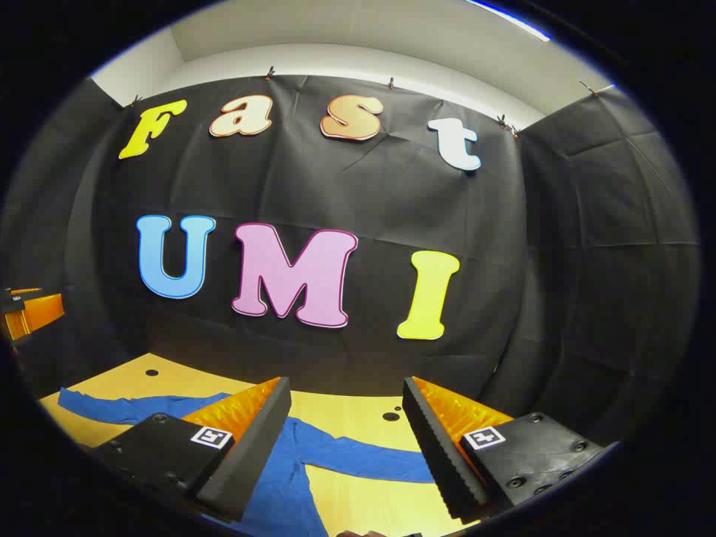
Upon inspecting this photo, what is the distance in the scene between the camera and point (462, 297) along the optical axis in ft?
2.463

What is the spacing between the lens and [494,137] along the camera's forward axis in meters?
0.744

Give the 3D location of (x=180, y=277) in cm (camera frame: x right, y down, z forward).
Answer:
(-60.2, 3.2, 64.8)

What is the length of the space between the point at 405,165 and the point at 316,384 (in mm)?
901

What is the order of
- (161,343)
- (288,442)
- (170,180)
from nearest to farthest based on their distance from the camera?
(288,442) → (170,180) → (161,343)

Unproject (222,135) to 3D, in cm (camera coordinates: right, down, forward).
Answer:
(-47.4, -55.0, 62.8)

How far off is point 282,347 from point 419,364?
0.476 meters

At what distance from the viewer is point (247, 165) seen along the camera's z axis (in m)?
0.654

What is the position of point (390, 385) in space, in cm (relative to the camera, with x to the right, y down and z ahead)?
(12.3, 47.9, 76.3)

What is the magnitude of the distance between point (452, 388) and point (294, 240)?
849 millimetres

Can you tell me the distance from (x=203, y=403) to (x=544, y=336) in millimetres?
1189

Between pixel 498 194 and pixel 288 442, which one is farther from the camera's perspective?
pixel 498 194

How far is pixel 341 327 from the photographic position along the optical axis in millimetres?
722

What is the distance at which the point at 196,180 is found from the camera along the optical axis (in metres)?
0.627

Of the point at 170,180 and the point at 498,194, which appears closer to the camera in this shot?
the point at 170,180

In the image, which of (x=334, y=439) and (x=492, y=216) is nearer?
(x=334, y=439)

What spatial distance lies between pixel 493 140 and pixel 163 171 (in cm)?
127.1

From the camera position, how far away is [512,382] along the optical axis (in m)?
0.686

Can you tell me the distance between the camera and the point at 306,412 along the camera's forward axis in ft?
2.021

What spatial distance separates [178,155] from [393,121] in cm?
78.0

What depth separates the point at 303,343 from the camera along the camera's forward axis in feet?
2.366

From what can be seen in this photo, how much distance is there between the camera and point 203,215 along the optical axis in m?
0.647

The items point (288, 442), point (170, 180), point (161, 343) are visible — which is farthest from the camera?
point (161, 343)
